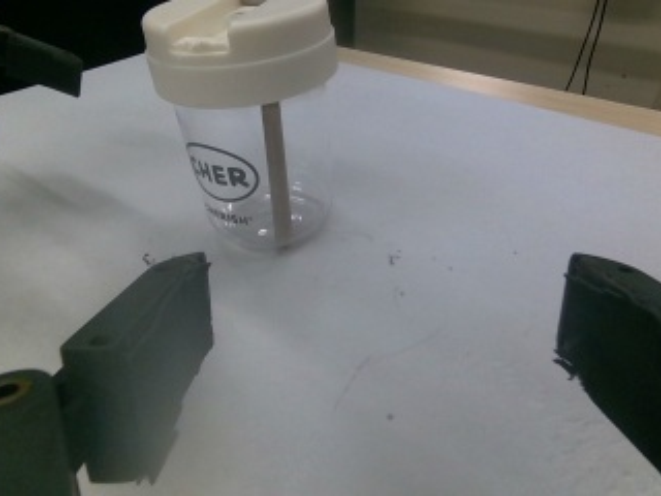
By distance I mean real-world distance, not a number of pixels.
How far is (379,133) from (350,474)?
0.831ft

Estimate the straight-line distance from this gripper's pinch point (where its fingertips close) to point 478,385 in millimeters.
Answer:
88

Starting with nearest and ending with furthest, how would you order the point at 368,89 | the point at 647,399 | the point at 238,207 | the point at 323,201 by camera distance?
the point at 647,399, the point at 238,207, the point at 323,201, the point at 368,89

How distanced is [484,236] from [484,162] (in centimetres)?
8.2

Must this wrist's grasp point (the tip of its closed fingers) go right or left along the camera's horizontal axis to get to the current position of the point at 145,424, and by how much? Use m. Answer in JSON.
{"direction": "left", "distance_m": 0.041}

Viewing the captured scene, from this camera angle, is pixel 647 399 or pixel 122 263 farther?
pixel 122 263

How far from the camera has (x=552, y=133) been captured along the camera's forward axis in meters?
0.323

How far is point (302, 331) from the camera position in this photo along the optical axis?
0.199 metres

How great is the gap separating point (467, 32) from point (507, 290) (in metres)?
1.433

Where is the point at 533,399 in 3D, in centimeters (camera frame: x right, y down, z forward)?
(7.6, 5.7, 16.5)

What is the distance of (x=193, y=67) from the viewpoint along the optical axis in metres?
0.172

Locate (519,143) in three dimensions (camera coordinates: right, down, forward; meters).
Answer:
(0.135, -0.075, 0.315)

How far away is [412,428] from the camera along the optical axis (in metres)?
0.161

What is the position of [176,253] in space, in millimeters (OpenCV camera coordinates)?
(-84, 3, 249)

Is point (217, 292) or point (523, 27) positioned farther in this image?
point (523, 27)

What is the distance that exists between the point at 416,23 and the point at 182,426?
1.593m

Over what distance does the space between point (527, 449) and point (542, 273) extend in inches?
3.64

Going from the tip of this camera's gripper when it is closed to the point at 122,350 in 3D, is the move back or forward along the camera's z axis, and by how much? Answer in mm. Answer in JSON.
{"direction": "back", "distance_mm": 47}

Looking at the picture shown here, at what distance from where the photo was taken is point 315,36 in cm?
18.0

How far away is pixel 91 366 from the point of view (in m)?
0.064

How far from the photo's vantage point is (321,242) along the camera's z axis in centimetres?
24.6

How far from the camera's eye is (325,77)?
0.623 feet

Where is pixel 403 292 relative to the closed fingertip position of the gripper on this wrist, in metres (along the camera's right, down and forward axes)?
(0.023, 0.015, 0.101)

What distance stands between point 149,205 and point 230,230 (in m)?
0.083

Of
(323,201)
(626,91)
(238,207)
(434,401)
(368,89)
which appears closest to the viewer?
(434,401)

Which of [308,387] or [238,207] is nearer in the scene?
[308,387]

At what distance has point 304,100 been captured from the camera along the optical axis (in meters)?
0.191
